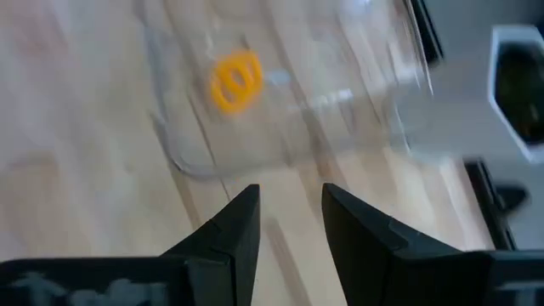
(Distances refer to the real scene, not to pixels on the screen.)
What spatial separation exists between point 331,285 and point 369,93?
0.252m

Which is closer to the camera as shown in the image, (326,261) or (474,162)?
(326,261)

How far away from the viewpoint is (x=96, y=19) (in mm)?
274

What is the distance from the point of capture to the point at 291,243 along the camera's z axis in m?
0.316

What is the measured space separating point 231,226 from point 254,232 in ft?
0.044

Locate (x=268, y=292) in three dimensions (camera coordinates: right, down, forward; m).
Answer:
(-0.003, 0.155, 0.301)

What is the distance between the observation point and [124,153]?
26.9cm

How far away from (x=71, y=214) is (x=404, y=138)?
0.380 m

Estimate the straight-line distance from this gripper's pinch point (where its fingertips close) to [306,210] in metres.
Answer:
0.227

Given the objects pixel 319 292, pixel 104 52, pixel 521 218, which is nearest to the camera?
pixel 104 52

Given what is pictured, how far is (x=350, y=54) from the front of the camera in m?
0.377

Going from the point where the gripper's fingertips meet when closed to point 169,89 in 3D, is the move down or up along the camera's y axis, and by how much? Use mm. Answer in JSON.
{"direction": "up", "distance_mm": 83}

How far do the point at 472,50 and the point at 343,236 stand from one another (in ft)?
0.996

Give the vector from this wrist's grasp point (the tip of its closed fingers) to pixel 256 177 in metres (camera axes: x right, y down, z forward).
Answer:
(-0.027, 0.011, 0.203)

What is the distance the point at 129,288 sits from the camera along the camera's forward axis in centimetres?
3.6

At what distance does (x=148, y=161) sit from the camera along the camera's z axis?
0.905ft

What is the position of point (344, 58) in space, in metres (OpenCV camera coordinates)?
(0.100, -0.125, 0.373)

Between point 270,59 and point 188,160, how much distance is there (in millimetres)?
155

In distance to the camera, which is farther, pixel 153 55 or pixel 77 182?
pixel 153 55

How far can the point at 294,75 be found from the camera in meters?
0.343

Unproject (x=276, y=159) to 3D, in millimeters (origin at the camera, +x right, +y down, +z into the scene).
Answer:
(7, 10, 323)

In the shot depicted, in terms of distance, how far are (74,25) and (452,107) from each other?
389 millimetres

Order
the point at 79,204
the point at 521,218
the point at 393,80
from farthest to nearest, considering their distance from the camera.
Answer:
the point at 521,218
the point at 393,80
the point at 79,204

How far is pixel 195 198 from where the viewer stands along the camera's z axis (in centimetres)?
28.7

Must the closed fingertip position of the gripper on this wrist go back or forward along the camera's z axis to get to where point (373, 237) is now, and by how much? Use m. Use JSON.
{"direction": "back", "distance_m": 0.042}

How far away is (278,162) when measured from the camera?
1.059 ft
